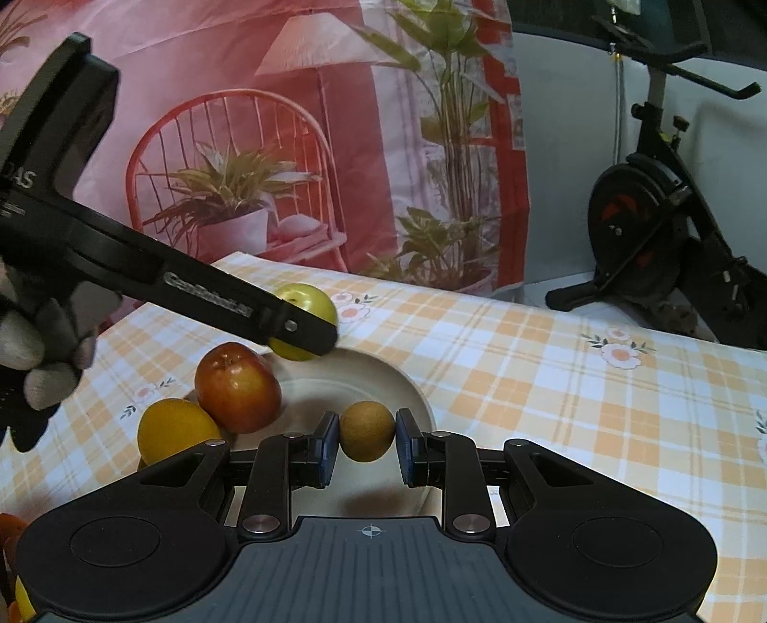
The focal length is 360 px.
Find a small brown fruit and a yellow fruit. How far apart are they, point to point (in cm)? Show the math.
Small brown fruit: at (366, 422), depth ≈ 12.7 cm
Yellow fruit: at (174, 424), depth ≈ 18.8 cm
Difference across the image ≈ 11.7 cm
Depth difference = 18.8 - 12.7 = 6.1 cm
Straight-line distance = √(difference across the image² + depth difference²) = √(11.7² + 6.1²) = 13.2 cm
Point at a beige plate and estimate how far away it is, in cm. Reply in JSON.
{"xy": [339, 379], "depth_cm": 26.7}
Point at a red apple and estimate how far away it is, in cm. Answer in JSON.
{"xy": [238, 390], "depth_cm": 21.4}
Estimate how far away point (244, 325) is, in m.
0.128
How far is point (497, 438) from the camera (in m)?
0.212
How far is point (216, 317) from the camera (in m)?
0.119
